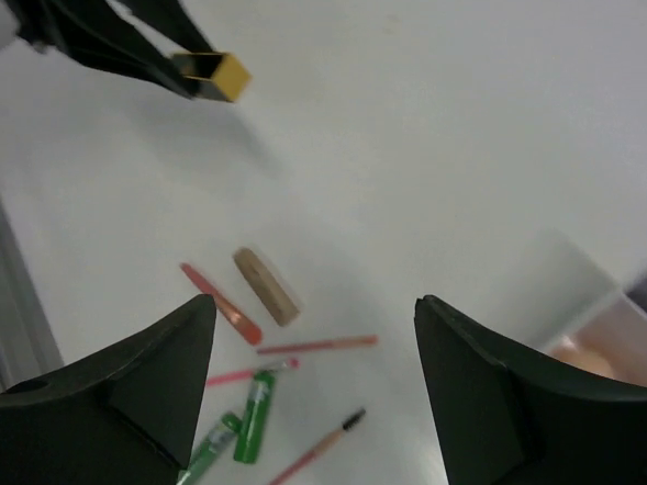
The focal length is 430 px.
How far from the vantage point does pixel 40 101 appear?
0.538m

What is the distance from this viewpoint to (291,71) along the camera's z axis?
0.476 metres

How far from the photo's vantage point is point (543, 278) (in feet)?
1.149

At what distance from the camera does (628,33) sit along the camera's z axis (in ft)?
1.347

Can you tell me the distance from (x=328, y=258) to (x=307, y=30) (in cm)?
27.7

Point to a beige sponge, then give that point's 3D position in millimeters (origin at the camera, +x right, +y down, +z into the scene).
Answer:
(583, 354), at (187, 81, 308)

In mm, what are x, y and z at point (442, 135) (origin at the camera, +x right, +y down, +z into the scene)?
(113, -102, 413)

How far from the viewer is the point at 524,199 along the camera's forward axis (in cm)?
37.6

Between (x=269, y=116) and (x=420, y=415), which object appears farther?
(x=269, y=116)

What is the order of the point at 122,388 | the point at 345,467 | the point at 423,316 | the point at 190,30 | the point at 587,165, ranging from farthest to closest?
the point at 587,165 > the point at 345,467 > the point at 190,30 > the point at 423,316 > the point at 122,388

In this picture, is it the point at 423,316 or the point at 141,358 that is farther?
the point at 423,316

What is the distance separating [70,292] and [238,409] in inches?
8.55

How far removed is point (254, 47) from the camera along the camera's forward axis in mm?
499

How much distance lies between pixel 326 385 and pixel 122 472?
287 mm

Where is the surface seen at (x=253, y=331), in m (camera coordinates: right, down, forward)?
(-0.062, 0.079, 0.379)

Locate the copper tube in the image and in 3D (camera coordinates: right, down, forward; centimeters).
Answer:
(267,288), at (-4.9, 4.0, 37.5)

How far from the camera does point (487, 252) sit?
36.6cm

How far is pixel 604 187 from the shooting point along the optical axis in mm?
366

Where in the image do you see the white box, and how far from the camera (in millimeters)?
(621, 327), 253 millimeters

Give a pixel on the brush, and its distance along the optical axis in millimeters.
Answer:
(309, 453), 338 millimeters

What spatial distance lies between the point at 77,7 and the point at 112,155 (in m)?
0.300
